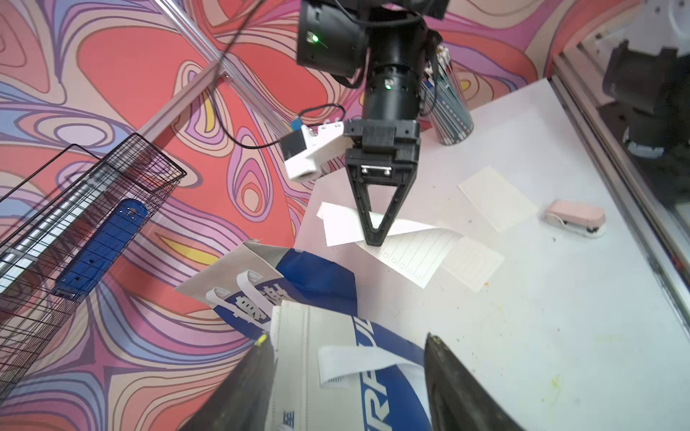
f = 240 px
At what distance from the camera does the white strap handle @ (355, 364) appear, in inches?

8.7

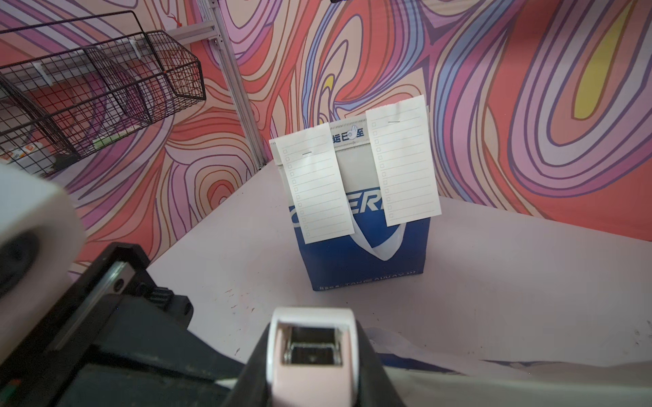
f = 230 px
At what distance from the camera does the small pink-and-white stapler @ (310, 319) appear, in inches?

2.9

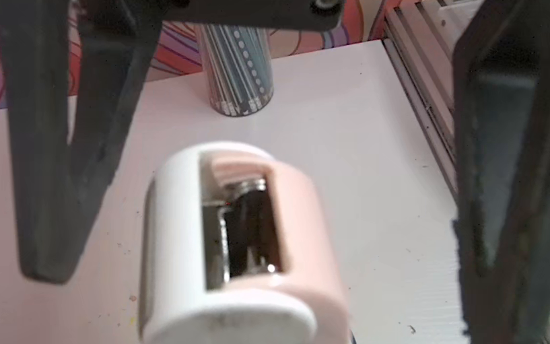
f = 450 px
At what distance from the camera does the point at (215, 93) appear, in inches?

21.9

